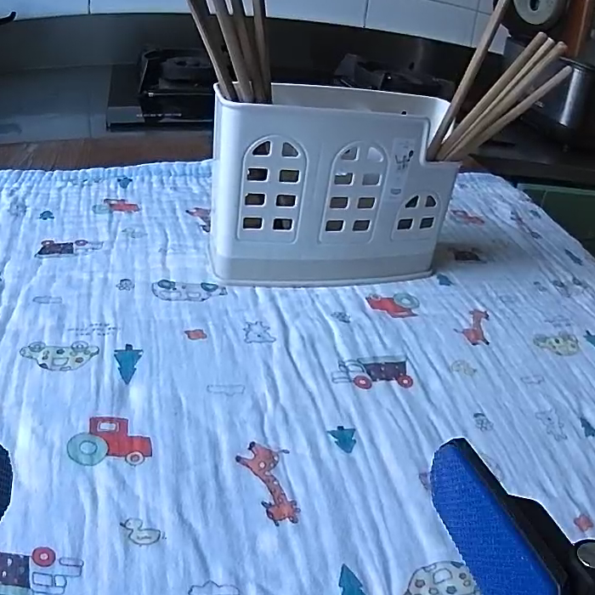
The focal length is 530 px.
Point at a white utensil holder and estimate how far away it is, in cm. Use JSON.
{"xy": [326, 189], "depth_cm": 35.9}
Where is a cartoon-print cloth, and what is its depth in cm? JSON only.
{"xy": [223, 588], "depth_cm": 20.8}
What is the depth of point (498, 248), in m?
0.48
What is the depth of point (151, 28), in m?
1.04
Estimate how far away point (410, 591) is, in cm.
20.6
